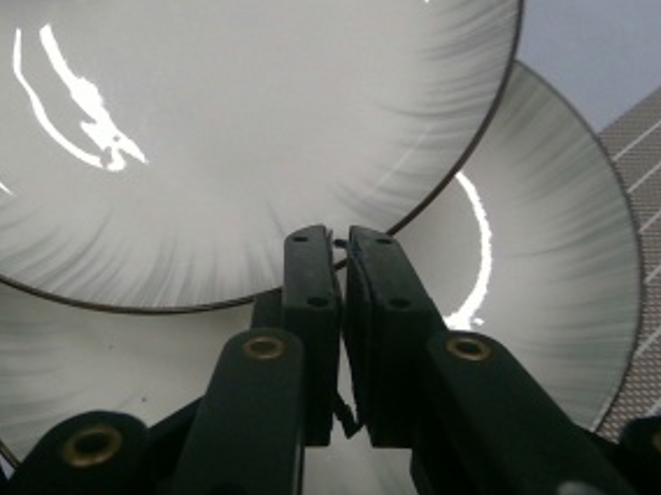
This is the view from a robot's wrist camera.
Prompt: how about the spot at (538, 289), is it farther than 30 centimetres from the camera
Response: No.

